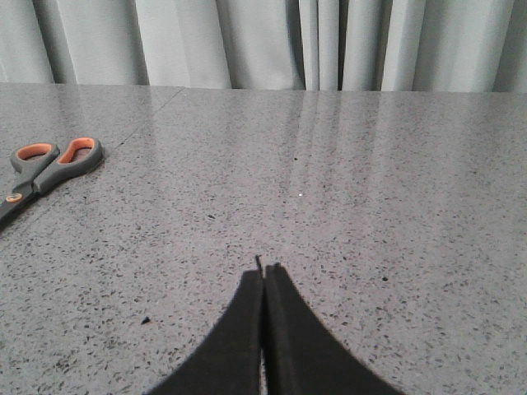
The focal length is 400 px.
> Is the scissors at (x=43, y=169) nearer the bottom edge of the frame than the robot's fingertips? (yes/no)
no
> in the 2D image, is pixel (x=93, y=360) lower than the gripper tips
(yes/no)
yes
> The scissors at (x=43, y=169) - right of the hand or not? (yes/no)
no
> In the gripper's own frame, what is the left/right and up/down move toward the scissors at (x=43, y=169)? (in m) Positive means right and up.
[-0.187, -0.035]
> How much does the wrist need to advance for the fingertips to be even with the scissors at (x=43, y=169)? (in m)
0.234
